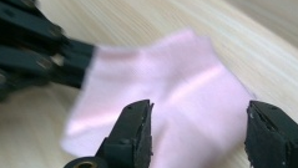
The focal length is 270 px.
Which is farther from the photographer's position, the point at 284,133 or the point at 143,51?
the point at 143,51

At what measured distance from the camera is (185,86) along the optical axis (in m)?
0.158

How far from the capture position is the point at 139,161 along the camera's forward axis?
0.246 ft

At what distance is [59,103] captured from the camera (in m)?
0.194

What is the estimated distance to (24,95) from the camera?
0.206m

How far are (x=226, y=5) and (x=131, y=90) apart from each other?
3.70 inches

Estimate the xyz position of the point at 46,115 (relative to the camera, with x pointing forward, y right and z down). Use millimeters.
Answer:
(192, -69, 22)

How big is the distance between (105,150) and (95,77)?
0.296ft

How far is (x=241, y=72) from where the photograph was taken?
6.51 inches

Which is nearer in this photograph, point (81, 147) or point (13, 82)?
point (13, 82)

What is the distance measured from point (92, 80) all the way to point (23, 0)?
56 millimetres

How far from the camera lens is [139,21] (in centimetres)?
21.1

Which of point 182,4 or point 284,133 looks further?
point 182,4

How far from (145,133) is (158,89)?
3.06 inches

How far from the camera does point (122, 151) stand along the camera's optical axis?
7.1 centimetres

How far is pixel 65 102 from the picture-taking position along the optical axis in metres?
0.193

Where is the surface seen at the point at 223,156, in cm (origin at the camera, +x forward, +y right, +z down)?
(14.0, 4.0, 3.9)

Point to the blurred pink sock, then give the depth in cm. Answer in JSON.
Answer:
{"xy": [180, 106], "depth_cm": 15.1}
